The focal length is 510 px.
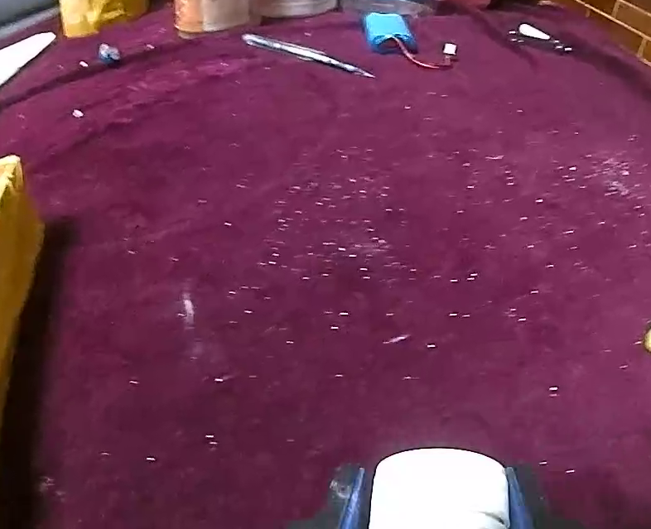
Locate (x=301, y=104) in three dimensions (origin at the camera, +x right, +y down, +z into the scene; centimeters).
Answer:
(-1.8, -10.2, 31.5)

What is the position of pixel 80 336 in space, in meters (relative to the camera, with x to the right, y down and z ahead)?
(-0.097, 0.024, 0.183)

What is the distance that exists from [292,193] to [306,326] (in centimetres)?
8.2

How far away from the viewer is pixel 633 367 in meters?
0.166

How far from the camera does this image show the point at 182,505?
13.5 cm

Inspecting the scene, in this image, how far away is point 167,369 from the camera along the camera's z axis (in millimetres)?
171

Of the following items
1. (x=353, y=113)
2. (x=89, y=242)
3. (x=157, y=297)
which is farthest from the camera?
(x=353, y=113)

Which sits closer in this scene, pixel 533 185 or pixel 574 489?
pixel 574 489

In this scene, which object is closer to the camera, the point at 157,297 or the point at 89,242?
the point at 157,297

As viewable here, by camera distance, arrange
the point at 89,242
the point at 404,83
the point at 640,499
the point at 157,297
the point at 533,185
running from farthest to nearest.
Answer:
the point at 404,83 → the point at 533,185 → the point at 89,242 → the point at 157,297 → the point at 640,499

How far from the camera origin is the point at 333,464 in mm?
144

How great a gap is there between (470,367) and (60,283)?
175mm

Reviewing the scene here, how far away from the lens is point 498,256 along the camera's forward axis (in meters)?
0.211

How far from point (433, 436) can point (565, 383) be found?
0.054 m

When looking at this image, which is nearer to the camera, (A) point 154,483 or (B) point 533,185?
(A) point 154,483

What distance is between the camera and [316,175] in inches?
10.02

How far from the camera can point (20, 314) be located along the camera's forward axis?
0.609 ft

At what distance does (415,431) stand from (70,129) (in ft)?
0.984

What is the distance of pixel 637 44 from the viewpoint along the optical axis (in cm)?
88.4

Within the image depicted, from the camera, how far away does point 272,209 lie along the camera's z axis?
0.771 feet

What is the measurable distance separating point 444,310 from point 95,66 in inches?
15.15

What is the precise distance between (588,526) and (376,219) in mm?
153

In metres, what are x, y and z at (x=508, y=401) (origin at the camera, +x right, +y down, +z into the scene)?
(0.060, 0.045, 0.158)
